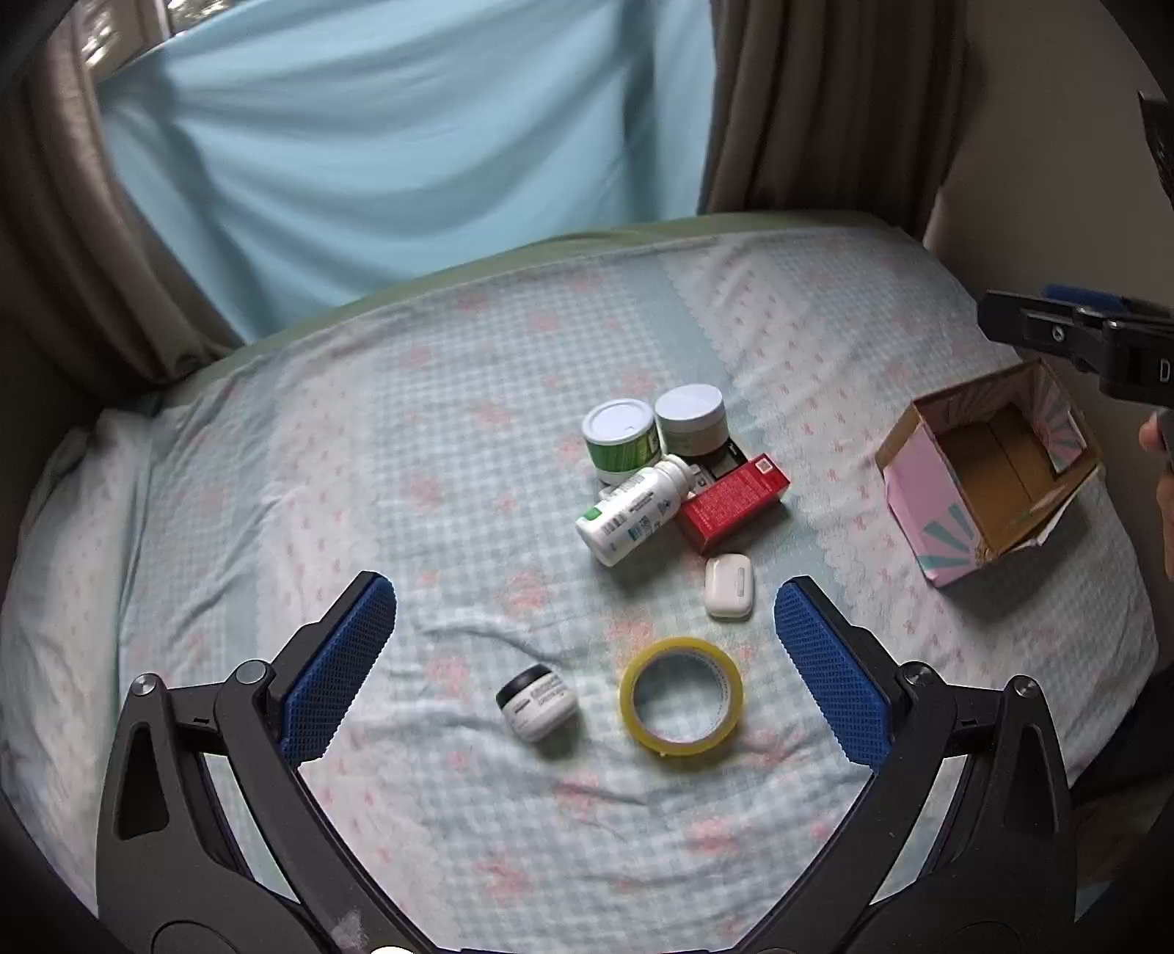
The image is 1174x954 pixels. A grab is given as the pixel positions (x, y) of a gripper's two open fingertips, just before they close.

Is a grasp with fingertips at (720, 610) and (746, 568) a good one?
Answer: No

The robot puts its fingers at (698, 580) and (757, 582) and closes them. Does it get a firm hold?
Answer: Yes

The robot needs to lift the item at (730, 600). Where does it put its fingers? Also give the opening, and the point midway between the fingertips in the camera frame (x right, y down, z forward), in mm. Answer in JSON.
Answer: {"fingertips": [[693, 586], [762, 586]], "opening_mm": 64, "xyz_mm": [124, 122, 376]}

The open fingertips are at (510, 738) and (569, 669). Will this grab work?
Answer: Yes

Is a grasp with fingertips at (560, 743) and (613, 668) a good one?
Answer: No

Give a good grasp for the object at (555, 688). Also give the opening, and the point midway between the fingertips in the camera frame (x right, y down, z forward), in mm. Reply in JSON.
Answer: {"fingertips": [[504, 732], [573, 673]], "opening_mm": 77, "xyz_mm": [-39, 206, 322]}

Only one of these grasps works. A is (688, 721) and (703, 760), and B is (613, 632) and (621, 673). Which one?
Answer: A

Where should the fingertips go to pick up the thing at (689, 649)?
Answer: [[662, 632], [672, 672]]

